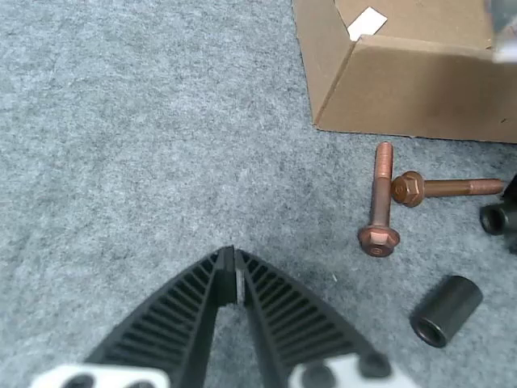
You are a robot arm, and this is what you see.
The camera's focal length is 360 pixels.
Operator: Set the gripper width for the black sleeve: how wide is it (centimeters)? Just the number.
Robot: 2.3
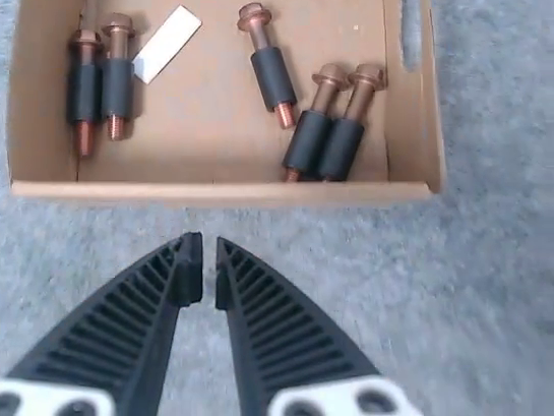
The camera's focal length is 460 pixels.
Operator: Set the gripper width for the white paper slip: how wide is it (centimeters)? Just the number.
Robot: 1.9
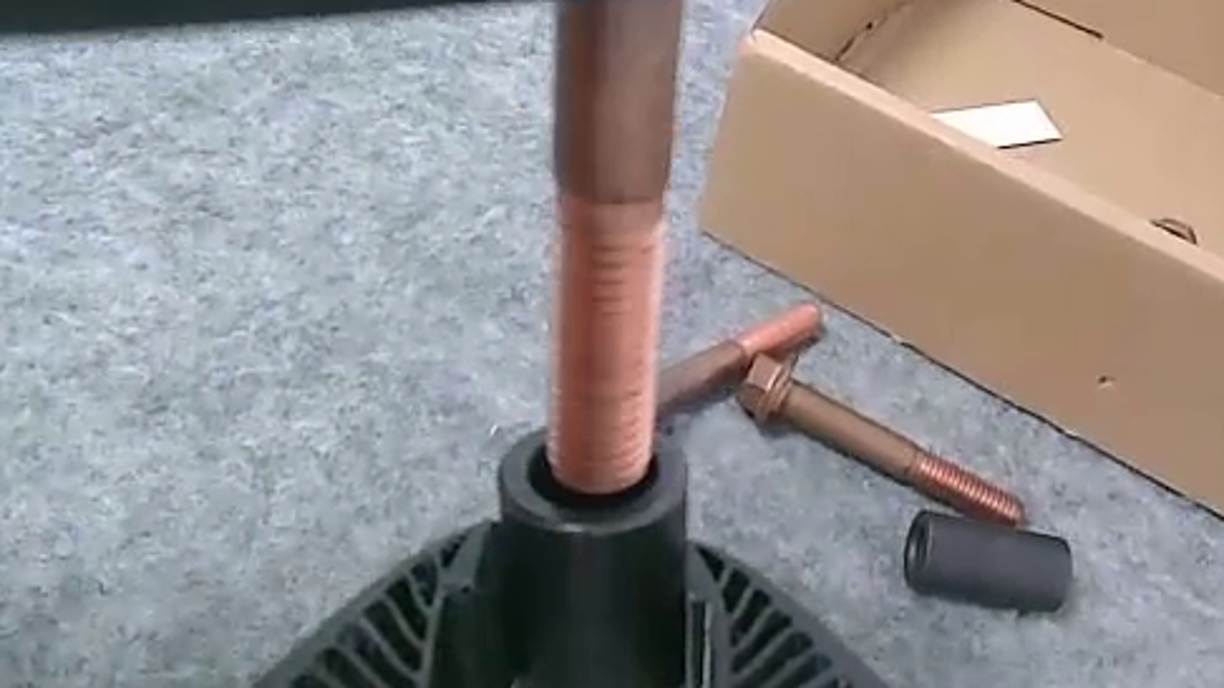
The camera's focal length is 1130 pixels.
Operator: Set the gripper width for the loose black sleeve: how wide is it (centimeters)? Just the number.
Robot: 2.0
